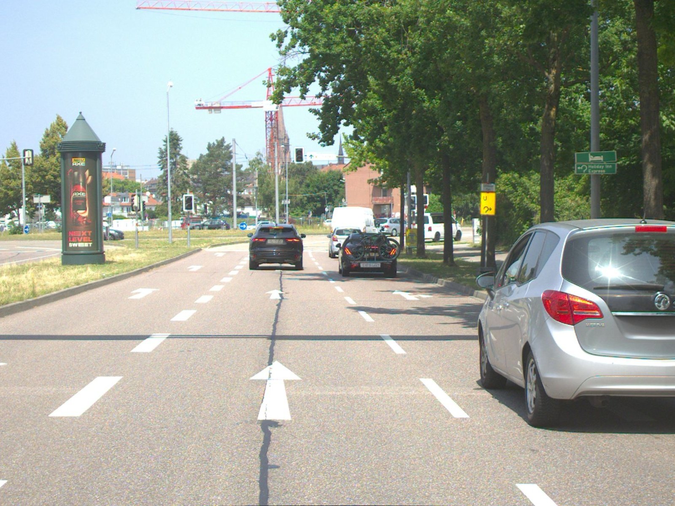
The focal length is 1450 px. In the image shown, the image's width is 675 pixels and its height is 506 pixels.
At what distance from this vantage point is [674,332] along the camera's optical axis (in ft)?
32.6

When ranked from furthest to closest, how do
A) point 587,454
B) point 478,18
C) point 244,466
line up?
point 478,18, point 587,454, point 244,466

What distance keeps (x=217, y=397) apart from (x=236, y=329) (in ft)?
27.3

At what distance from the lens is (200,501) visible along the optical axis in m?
7.94

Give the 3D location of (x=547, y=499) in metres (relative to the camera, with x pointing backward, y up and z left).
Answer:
(-8.08, -1.36, -1.17)

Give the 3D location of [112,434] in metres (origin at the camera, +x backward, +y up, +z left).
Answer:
(-10.46, -1.31, 1.63)

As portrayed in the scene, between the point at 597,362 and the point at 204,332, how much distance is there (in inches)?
433

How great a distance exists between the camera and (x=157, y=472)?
8.89 meters

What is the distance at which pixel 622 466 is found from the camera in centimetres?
935

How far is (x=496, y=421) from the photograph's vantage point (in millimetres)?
11447

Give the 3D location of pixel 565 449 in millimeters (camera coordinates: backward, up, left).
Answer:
(-9936, -1337, -1568)

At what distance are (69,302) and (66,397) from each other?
615 inches

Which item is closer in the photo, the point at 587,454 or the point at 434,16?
the point at 587,454

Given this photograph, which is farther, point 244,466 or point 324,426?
point 324,426

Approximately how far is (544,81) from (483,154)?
15056 millimetres

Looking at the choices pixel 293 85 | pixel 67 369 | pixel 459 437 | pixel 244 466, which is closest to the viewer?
pixel 244 466

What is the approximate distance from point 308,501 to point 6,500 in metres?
1.67

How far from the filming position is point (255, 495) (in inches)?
321

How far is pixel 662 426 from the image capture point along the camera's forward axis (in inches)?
400

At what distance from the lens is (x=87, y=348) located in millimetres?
17629

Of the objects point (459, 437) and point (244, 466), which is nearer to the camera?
point (244, 466)

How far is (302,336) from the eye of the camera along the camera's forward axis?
774 inches

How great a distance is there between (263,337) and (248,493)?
11.4 m
